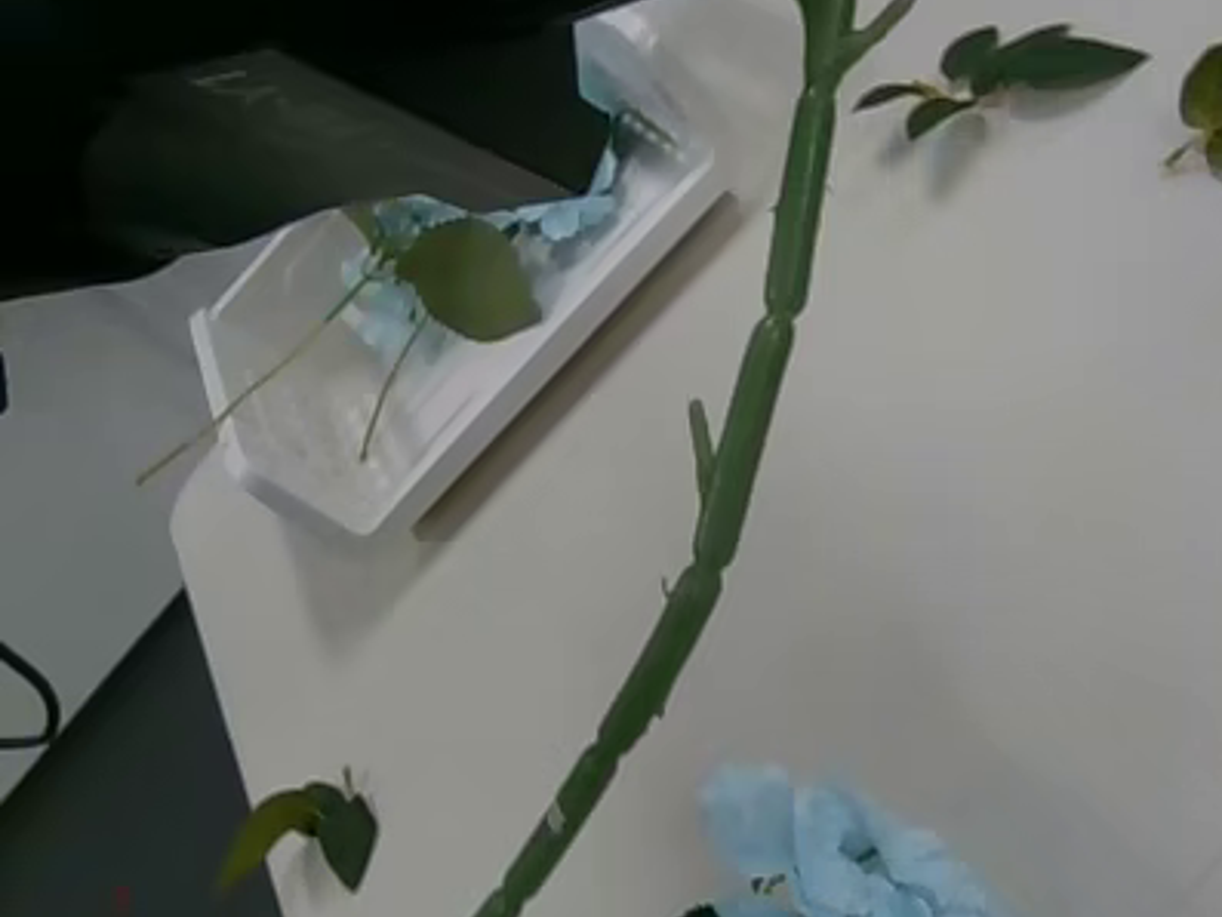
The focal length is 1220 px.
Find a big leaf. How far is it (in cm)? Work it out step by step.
Pixel: (469, 278)
Edge pixels: (428, 231), (517, 330)
Size in the image = √((517 − 428)² + (330 − 231)²) = 133 px
Physical size ≈ 8.8 cm
Distance = focal length × physical size / size in the image = 1220 × 8.8 / 133 = 80.7 cm
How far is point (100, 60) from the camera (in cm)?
13.7
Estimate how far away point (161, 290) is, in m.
2.320
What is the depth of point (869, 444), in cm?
59.5
